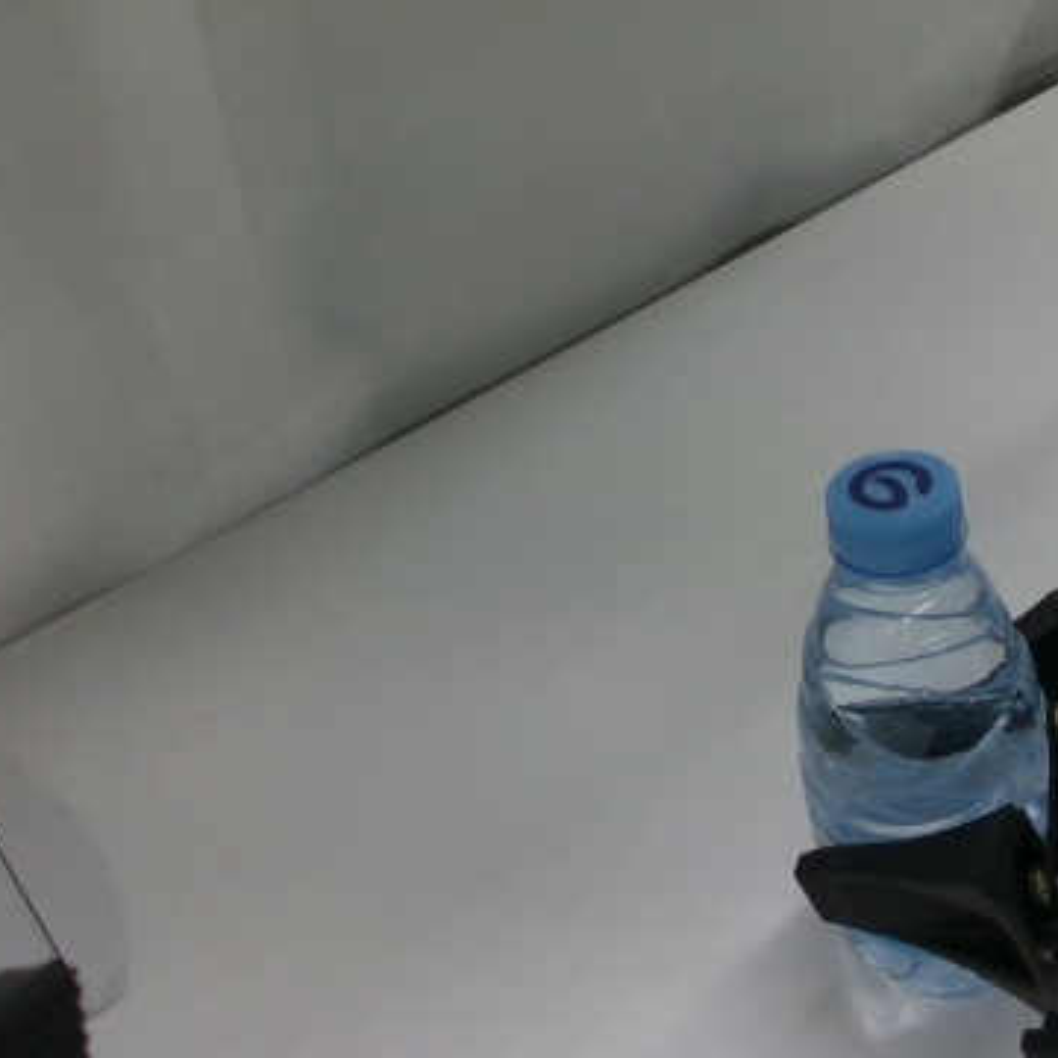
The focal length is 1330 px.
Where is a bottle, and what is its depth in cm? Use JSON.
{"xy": [918, 692], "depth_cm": 30.3}
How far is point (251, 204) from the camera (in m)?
0.493
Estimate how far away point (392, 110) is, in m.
0.512
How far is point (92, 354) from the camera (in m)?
0.483
